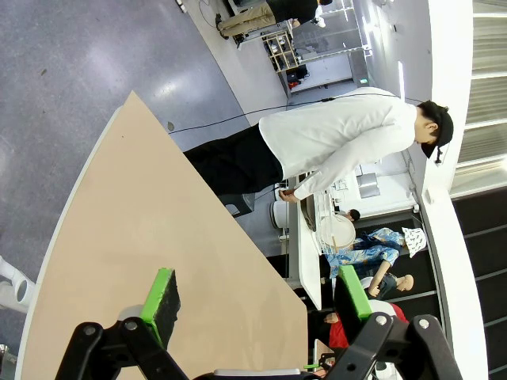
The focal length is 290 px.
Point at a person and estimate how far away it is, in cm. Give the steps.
Position in the image: (333, 142)
Endpoints: (306, 105), (334, 181)
Size in pixels = sqrt((334 - 306)**2 + (181 - 105)**2) = 81 px
True size ~ 34.1 cm
Depth = focal length * true size / size in pixels = 290 * 34.1 / 81 = 122.1 cm
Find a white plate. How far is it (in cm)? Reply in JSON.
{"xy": [339, 232], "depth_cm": 198.8}
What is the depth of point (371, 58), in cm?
520.0
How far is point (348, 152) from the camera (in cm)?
110.5
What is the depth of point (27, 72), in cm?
87.9
